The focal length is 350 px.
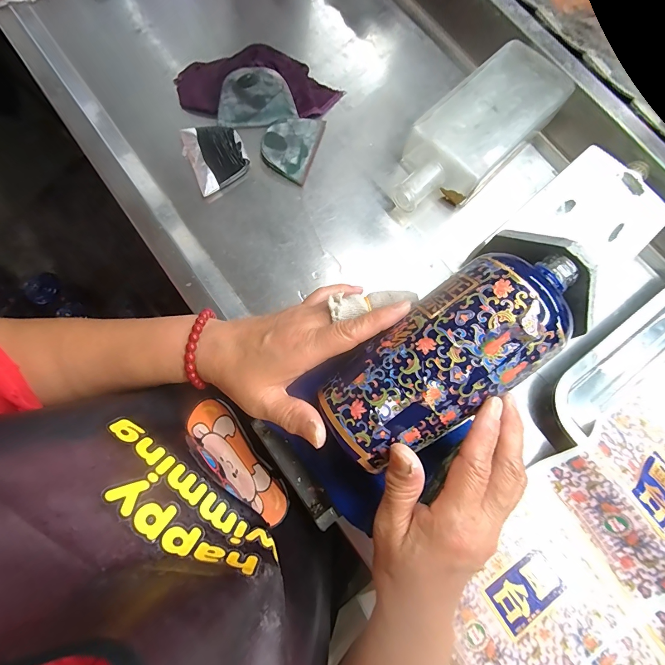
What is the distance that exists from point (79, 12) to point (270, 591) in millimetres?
662

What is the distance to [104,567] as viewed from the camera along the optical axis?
0.163 m

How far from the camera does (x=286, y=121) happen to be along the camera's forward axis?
385 millimetres

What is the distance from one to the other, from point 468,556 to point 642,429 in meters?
0.254

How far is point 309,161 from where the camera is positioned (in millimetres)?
384

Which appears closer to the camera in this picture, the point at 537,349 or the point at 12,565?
the point at 12,565

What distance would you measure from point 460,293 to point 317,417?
0.122 metres

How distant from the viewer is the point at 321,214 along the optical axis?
0.371m

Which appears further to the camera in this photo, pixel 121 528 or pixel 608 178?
pixel 608 178

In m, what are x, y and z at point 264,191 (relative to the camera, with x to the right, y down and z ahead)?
(-0.074, -0.153, 0.378)

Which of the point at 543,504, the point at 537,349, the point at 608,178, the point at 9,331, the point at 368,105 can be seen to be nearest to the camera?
the point at 537,349

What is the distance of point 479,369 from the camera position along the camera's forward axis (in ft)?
0.678

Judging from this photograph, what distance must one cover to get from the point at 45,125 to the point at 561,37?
4.831ft

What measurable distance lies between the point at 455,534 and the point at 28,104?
155.5 centimetres

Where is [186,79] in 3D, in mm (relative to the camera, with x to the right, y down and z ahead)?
(-167, -290, 399)

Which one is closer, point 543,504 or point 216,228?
point 543,504

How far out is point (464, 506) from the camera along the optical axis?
195 millimetres

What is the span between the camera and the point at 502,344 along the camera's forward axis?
20.4cm

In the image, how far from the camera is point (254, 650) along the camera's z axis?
17.7cm

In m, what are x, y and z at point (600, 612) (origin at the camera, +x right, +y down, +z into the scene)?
(0.222, 0.232, 0.289)

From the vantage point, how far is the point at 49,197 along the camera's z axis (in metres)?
1.011

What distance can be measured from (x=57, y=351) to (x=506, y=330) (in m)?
0.318

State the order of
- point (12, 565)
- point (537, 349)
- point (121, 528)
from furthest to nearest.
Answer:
point (537, 349) → point (121, 528) → point (12, 565)
